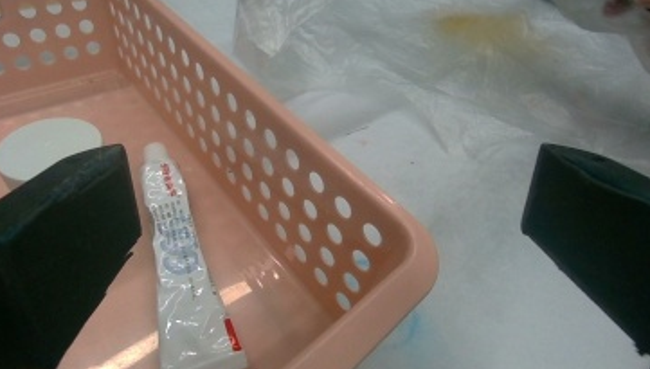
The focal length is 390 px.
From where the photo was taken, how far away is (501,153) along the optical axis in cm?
28.9

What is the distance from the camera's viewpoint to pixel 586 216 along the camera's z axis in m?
0.071

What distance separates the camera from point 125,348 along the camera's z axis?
0.162 metres

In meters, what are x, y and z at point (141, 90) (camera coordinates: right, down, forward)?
(-0.130, -0.066, 0.270)

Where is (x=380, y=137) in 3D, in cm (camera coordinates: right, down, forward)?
(4.0, -3.4, 28.4)

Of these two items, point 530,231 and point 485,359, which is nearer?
point 530,231

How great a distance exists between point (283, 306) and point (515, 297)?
0.123m

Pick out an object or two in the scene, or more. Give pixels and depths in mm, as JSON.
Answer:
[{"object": "basket", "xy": [290, 173], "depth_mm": 162}, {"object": "white jar", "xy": [42, 146], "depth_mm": 160}, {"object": "toothpaste tube", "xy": [182, 281], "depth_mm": 173}]

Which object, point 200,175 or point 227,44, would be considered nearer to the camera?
point 200,175

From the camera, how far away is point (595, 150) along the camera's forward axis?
0.307 meters

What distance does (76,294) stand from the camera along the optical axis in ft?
0.205

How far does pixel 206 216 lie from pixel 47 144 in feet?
0.268

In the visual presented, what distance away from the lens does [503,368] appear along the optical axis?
0.599ft

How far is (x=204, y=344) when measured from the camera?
16.0 cm

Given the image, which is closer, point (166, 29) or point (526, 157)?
point (166, 29)

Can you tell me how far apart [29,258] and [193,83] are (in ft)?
0.526

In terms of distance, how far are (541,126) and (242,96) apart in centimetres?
25.8

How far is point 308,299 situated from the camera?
188mm
